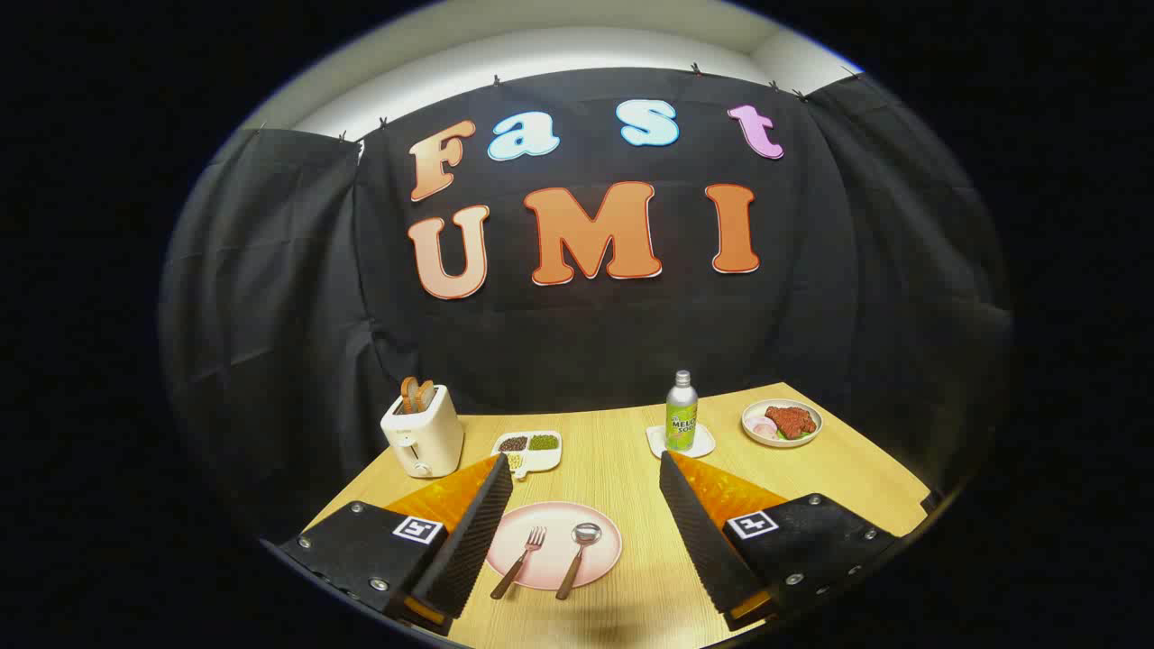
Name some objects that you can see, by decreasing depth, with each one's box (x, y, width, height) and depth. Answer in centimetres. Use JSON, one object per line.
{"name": "colorful letter sign", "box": [408, 205, 81, 95], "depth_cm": 79.4}
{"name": "colorful letter sign", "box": [524, 181, 138, 105], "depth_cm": 74.6}
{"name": "colorful letter sign", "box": [409, 120, 66, 82], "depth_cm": 72.3}
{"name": "colorful letter sign", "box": [705, 184, 55, 89], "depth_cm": 71.1}
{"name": "colorful letter sign", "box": [488, 112, 73, 49], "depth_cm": 69.6}
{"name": "white divided dish", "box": [646, 422, 70, 36], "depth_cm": 55.0}
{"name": "white divided dish", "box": [490, 431, 73, 49], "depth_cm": 54.8}
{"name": "green bottle", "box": [665, 370, 33, 82], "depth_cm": 50.7}
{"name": "red meat", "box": [765, 407, 51, 33], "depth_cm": 50.5}
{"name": "white toaster", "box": [380, 385, 83, 93], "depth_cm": 46.7}
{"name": "spoon", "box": [555, 522, 46, 77], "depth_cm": 34.1}

